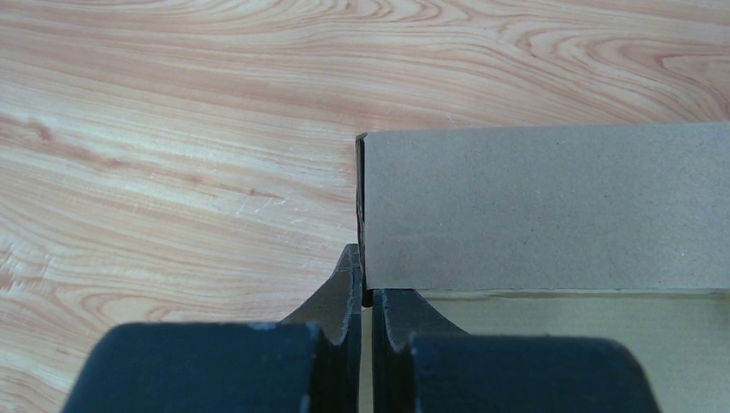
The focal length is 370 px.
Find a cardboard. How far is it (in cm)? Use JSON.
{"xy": [571, 206], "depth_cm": 9.8}
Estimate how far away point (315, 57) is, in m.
0.226
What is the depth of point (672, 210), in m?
0.096
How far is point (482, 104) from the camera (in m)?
0.210
